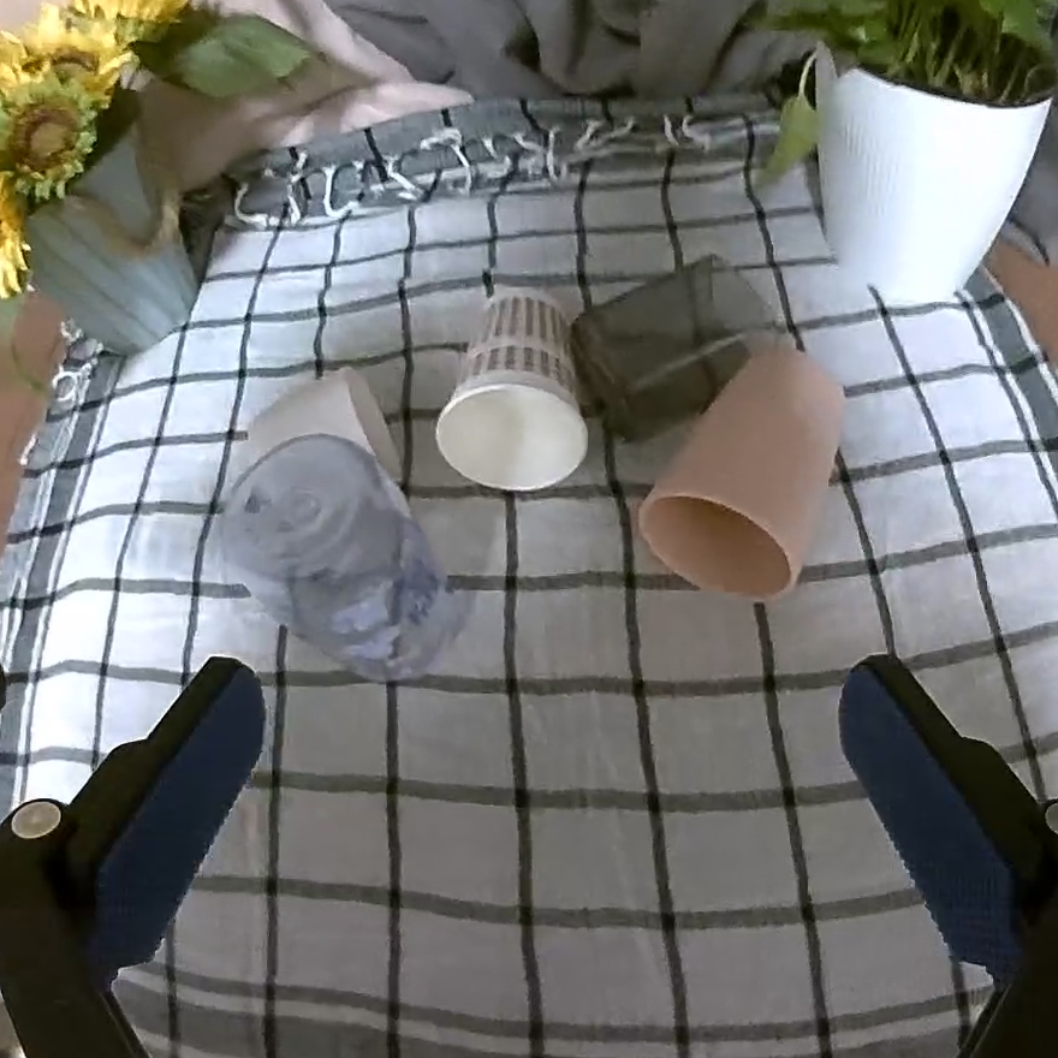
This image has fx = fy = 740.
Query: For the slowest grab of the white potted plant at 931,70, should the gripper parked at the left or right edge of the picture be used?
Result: Left.
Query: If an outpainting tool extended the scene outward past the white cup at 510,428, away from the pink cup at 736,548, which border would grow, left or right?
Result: Left.
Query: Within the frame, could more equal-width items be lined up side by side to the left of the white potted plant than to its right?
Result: Yes.
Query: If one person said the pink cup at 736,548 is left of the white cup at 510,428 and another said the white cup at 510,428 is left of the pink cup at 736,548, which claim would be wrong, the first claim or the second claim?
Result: The first claim.
